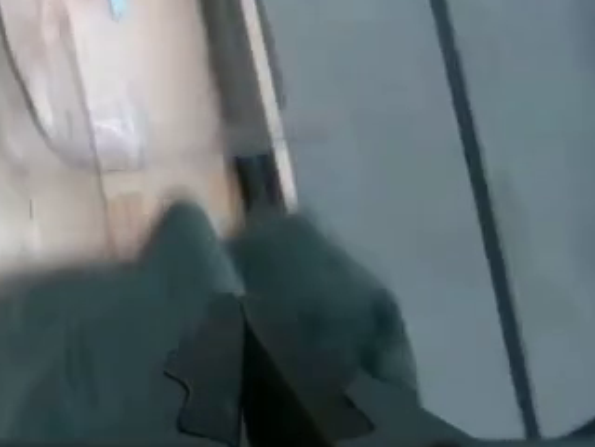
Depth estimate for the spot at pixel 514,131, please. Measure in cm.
213.8

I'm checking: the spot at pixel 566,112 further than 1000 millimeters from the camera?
Yep

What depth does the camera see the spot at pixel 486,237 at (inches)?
78.5

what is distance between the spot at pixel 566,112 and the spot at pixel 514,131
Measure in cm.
32.1

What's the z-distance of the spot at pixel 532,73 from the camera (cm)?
223.7

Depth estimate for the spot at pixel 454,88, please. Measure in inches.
77.8

